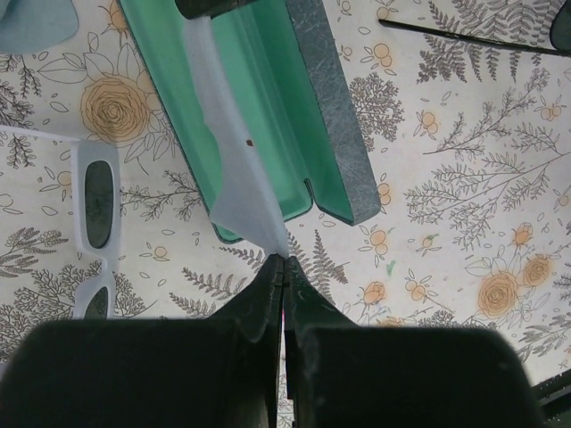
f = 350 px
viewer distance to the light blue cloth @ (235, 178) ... 15.9 cm
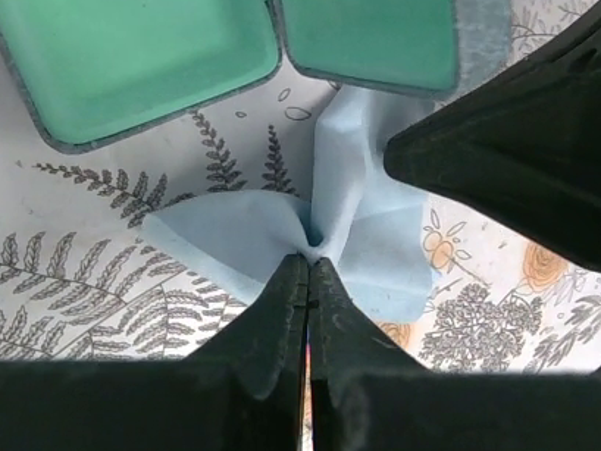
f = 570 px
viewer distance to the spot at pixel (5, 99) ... 14.1 cm
